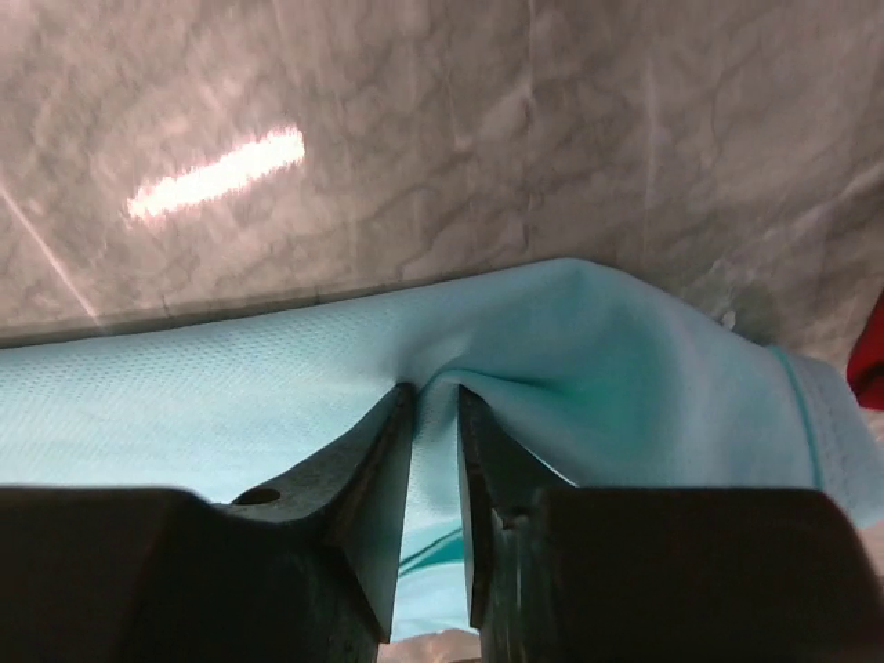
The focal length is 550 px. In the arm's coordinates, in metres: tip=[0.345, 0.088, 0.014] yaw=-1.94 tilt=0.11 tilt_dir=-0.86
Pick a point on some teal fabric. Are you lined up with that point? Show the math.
Teal fabric: pixel (618, 383)
Spot straight below the gripper: (433, 396)
Error right in the image ≈ 0.044 m
Error up in the image ≈ 0.018 m
Image right, in the arm's axes = (cos(yaw), sin(yaw)) = (cos(-1.94), sin(-1.94)) = (-0.361, -0.933)
Image up, in the arm's axes = (-sin(yaw), cos(yaw)) = (0.933, -0.361)
Move = error right × image right + error up × image up = 0.044 × (-0.361, -0.933) + 0.018 × (0.933, -0.361) = (0.001, -0.048) m
New position = tip + move = (0.345, 0.088) + (0.001, -0.048) = (0.346, 0.040) m
Length of the move = √(0.001² + (-0.048)²) = 0.048 m
Lined up (within 0.02 m)? 0.048 ≥ 0.02, so no
